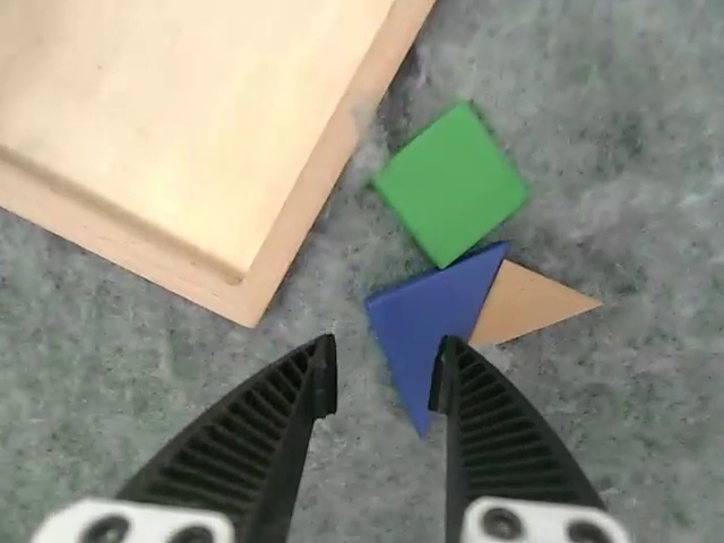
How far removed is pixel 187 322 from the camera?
6.31 inches

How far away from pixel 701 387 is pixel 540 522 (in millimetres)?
138

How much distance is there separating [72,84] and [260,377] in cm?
10.5

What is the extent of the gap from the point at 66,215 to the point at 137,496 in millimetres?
98

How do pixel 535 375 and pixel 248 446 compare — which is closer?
pixel 248 446

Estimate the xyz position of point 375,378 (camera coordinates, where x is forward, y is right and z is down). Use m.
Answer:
(0.169, 0.001, 0.035)

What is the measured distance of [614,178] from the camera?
0.535ft

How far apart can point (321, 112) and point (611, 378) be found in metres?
0.130

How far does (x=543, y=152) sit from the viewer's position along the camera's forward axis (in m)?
0.160

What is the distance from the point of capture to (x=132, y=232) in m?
0.148

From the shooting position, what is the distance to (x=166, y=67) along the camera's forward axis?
14.9 cm

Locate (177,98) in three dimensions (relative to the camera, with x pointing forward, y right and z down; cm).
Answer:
(15.0, -5.7, -5.1)

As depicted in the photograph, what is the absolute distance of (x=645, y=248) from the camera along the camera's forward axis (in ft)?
0.551

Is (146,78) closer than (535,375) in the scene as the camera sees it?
Yes

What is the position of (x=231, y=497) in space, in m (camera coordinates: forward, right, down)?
(0.081, -0.022, 0.036)

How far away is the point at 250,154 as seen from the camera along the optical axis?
153 millimetres

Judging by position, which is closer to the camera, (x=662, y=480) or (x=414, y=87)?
(x=414, y=87)

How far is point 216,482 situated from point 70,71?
0.421 ft

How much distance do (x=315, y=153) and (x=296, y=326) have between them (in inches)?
2.17

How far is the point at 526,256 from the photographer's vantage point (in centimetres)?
16.5

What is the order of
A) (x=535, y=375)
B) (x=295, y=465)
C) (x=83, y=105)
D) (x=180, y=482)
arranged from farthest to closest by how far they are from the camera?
(x=535, y=375)
(x=83, y=105)
(x=295, y=465)
(x=180, y=482)

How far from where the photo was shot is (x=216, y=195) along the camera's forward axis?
0.154 m

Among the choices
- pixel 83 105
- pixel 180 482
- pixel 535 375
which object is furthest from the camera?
pixel 535 375
